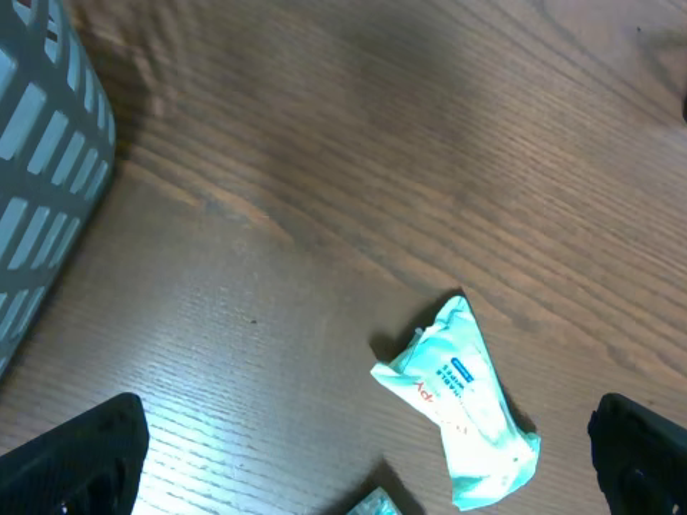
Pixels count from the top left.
Operator: Report the depth value at the surface at (109, 265). Give it in cm. Number only.
Robot: 28
Operator: Report the depth value at the surface at (191, 299). Give it in cm. Number only.
Robot: 29
Operator: Report the depth value at the surface at (379, 213). Give it in cm. Number only.
Robot: 31
Operator: Report the depth value at the surface at (86, 444). Give it in cm. Number only.
Robot: 8
